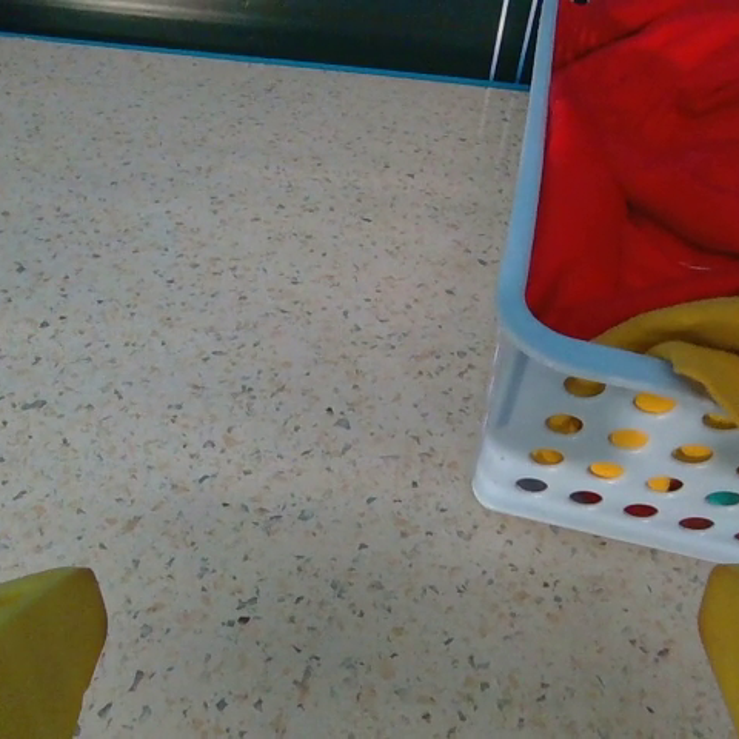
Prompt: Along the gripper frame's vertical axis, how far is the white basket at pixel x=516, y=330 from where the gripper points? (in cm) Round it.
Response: 3 centimeters up

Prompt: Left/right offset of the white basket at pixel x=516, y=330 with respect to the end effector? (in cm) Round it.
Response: 2 centimeters right

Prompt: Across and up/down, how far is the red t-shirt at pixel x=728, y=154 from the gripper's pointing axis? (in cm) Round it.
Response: 10 centimeters right, then 5 centimeters up

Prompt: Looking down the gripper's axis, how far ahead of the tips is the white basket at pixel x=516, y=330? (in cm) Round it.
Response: About 4 centimeters

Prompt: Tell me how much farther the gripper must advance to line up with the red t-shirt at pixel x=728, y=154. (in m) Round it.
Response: About 0.13 meters

